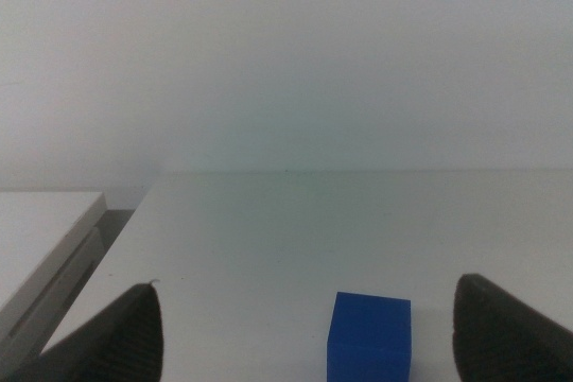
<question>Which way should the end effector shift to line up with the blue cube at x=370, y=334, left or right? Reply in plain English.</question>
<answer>In this image, the blue cube at x=370, y=334 sits on the gripper's right.</answer>
